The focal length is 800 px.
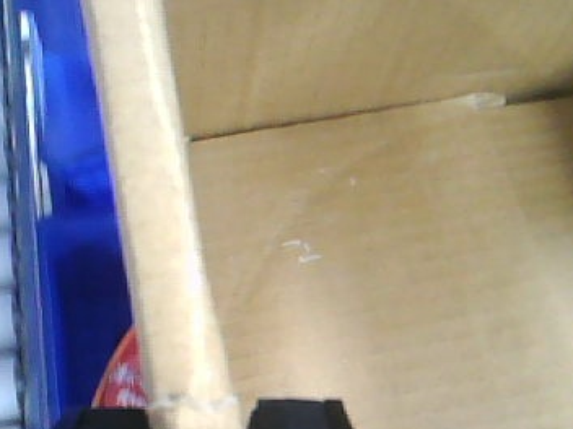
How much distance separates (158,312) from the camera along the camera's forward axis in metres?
0.101

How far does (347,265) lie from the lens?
0.324 metres

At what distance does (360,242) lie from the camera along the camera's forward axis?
330 mm

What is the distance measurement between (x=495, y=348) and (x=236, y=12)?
157 millimetres

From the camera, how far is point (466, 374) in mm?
308

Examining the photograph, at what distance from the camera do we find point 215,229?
33.5cm

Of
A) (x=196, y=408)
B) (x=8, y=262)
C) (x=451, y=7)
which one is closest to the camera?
(x=196, y=408)

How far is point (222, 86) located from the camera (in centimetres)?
30.7

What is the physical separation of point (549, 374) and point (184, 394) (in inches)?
9.76

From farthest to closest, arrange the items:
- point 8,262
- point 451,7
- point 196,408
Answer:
point 8,262, point 451,7, point 196,408

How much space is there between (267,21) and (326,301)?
109mm

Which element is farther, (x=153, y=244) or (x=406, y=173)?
(x=406, y=173)

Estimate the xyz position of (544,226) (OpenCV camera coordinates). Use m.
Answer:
(0.103, 0.005, 0.341)

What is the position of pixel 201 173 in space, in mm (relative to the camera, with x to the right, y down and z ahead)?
(-37, -18, 345)

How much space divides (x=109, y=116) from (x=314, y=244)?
22.2 cm

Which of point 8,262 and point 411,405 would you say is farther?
point 8,262

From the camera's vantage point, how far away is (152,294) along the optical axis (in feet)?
0.334

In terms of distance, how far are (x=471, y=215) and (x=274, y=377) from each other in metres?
0.105

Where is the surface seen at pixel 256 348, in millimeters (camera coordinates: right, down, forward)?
(-12, 53, 314)

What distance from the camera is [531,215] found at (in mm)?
343

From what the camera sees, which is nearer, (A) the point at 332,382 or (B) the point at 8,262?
(A) the point at 332,382

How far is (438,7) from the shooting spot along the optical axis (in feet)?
0.968

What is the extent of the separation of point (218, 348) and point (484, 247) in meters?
0.246
